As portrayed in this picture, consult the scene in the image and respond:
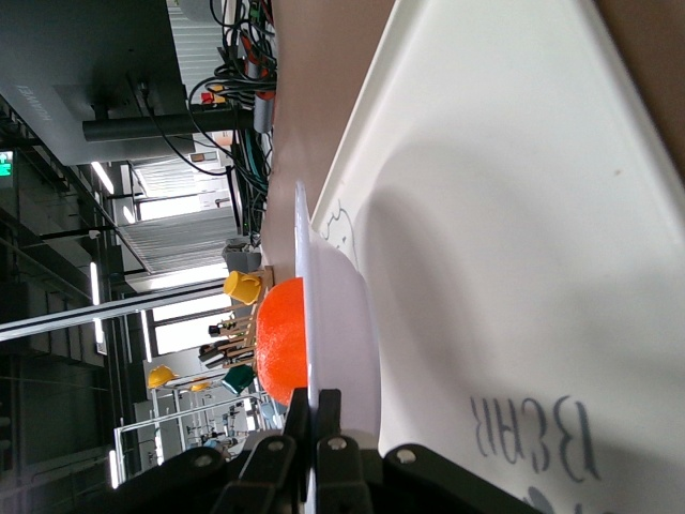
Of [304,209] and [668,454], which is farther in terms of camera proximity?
[304,209]

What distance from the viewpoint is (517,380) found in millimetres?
171

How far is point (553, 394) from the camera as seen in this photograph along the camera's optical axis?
152 mm

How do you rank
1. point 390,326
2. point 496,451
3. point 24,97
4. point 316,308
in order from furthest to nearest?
1. point 24,97
2. point 390,326
3. point 496,451
4. point 316,308

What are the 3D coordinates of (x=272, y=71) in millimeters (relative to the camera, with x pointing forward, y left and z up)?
(588, 104, 267)

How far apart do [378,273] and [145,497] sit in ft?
0.74

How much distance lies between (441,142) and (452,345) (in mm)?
103

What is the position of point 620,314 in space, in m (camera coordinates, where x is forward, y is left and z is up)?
(0.119, -0.080, -0.016)

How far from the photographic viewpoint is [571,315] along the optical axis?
0.451 feet

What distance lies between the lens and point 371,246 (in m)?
0.31

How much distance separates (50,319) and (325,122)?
47.33 inches

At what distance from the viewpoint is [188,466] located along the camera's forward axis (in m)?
0.10

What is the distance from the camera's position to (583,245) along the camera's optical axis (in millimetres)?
127

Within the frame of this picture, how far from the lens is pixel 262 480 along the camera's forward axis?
0.321 ft

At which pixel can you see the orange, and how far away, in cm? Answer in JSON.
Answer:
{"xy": [280, 338], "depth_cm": 20.5}

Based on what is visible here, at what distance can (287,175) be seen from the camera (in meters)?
0.62

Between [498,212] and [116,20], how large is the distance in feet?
2.54

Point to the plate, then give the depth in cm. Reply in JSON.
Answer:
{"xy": [340, 322], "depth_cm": 17.9}

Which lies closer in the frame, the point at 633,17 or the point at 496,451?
the point at 633,17
